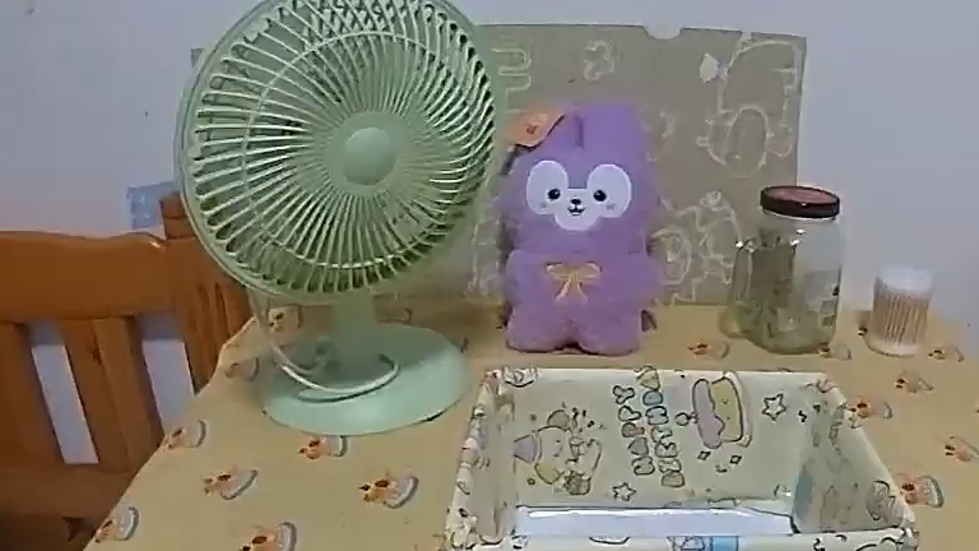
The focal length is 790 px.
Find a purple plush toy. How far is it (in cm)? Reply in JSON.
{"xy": [579, 200], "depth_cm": 65.5}
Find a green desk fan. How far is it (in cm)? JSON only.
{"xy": [338, 132], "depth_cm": 42.9}
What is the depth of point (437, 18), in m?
0.45
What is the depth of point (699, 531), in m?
0.43
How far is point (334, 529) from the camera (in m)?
0.46
